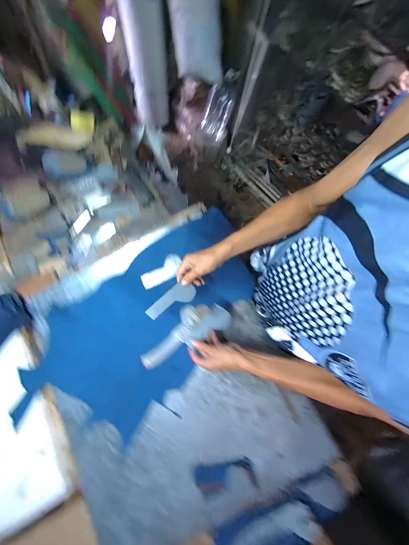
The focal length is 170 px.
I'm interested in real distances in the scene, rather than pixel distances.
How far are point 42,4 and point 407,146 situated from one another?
1205 millimetres

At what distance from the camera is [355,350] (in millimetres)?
224

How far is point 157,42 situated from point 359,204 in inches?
77.20

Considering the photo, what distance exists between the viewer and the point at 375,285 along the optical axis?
0.609 ft

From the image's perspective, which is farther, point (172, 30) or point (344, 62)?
point (172, 30)

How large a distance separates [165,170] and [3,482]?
1.208 m

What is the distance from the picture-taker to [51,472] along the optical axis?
1.431 ft

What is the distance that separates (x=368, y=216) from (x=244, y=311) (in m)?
0.369

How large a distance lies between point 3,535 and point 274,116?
2.253 metres

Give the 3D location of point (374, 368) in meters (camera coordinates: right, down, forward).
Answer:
(0.202, 0.115, 0.205)

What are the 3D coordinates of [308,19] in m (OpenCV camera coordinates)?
(0.536, -1.307, 0.891)

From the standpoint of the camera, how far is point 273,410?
1.497 ft

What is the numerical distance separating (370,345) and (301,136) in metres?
1.586

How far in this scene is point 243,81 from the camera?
4.124 feet

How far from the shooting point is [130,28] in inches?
47.47

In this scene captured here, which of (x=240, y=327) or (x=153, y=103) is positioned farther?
(x=153, y=103)

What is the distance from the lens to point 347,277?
0.223 m

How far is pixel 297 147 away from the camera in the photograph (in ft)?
4.327

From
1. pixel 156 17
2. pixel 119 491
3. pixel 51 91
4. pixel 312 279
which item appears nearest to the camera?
pixel 312 279

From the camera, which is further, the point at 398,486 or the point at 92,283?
the point at 398,486

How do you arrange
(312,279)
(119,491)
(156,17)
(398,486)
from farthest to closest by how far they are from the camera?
1. (156,17)
2. (398,486)
3. (119,491)
4. (312,279)

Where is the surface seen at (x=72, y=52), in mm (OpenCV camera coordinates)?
(-459, -766, 603)

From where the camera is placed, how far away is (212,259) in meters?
0.410
